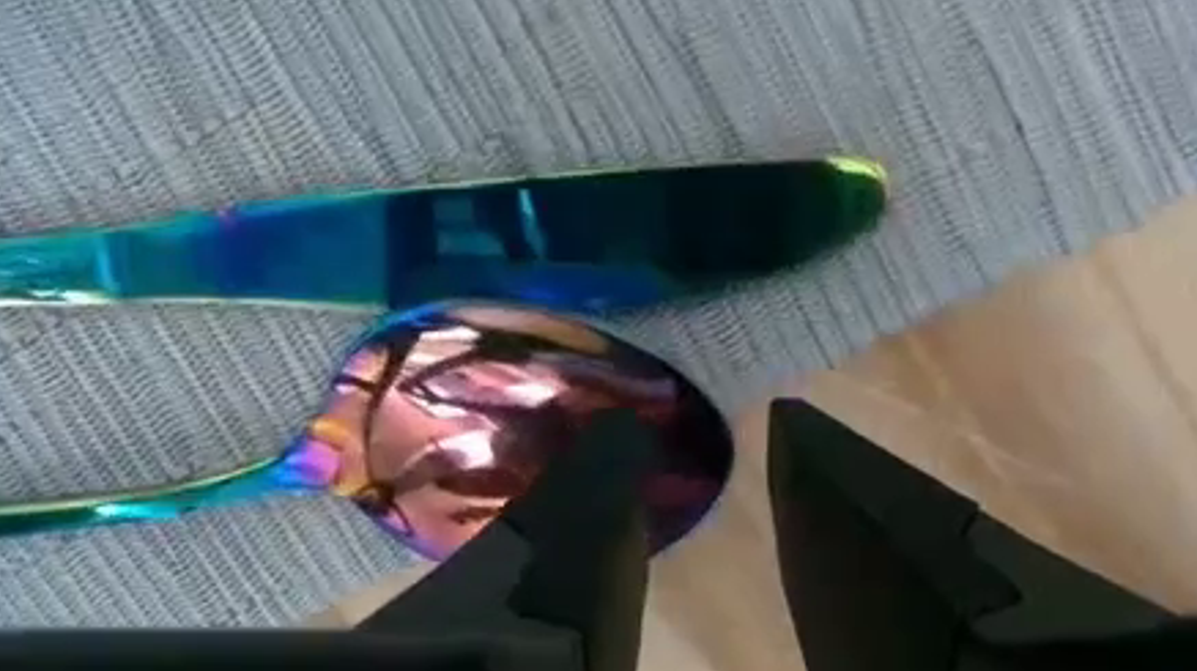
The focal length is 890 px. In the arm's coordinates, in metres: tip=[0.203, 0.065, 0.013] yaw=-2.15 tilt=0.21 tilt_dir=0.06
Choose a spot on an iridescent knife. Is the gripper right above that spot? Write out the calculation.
Iridescent knife: at (445, 231)
Where the gripper would land: (722, 400)
Offset right in the image ≈ -0.040 m
Offset up in the image ≈ 0.023 m
Image right, in the arm's axes = (cos(yaw), sin(yaw)) = (cos(-2.15), sin(-2.15)) = (-0.547, -0.837)
Image up, in the arm's axes = (-sin(yaw), cos(yaw)) = (0.837, -0.547)
Move = offset right · image right + offset up · image up = -0.040 · (-0.547, -0.837) + 0.023 · (0.837, -0.547) = (0.041, 0.021) m
Target = tip + move = (0.203, 0.065) + (0.041, 0.021) = (0.244, 0.086) m
Length of the move = √(0.041² + 0.021²) = 0.046 m
Lined up (within 0.02 m)? 0.046 ≥ 0.02, so no
